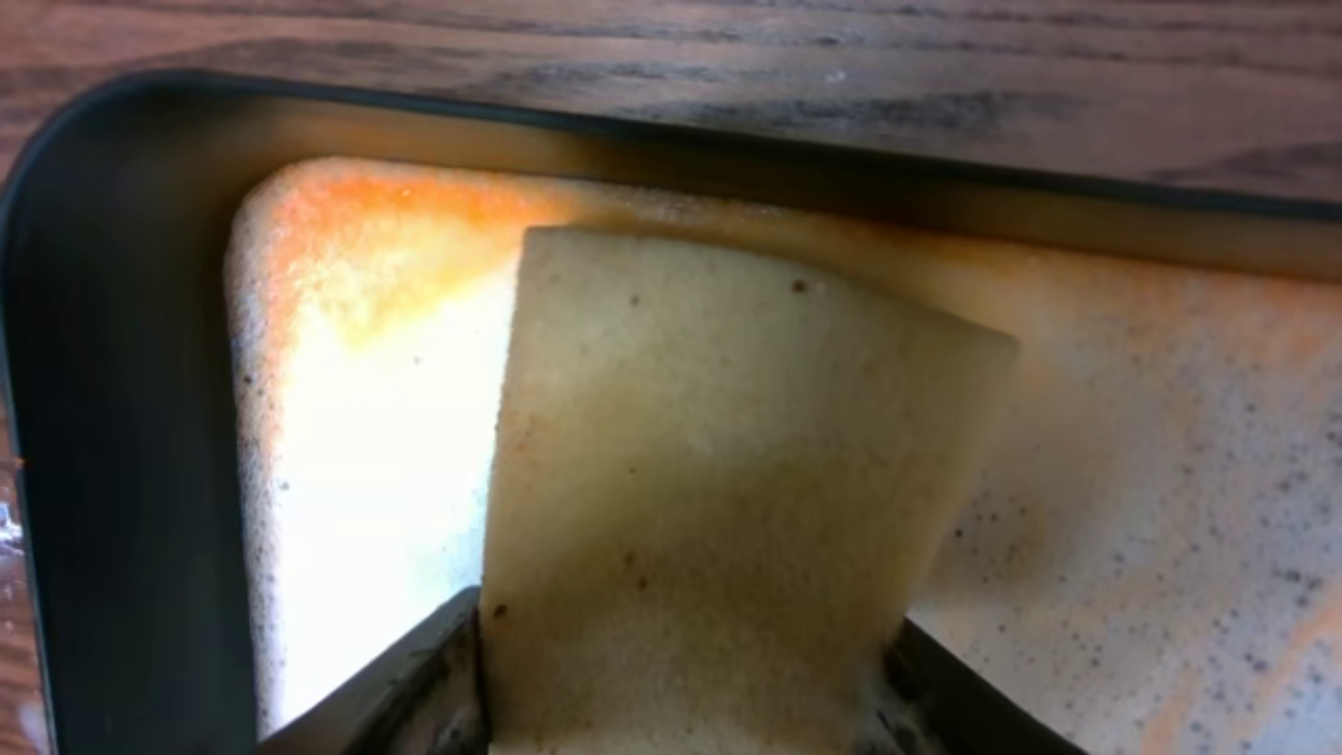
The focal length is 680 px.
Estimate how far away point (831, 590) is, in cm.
7.8
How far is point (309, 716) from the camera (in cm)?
6.0
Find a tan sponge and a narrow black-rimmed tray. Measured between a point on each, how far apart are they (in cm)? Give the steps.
Tan sponge: pixel (713, 483), depth ~ 7.7 cm
Narrow black-rimmed tray: pixel (126, 378), depth ~ 8.7 cm
Difference across the image ~ 7.6 cm
Depth difference = 8.7 - 7.7 = 1.0 cm
Distance = sqrt(difference across the image**2 + depth difference**2) = sqrt(7.6**2 + 1.0**2) = 7.7 cm
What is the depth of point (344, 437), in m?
0.107
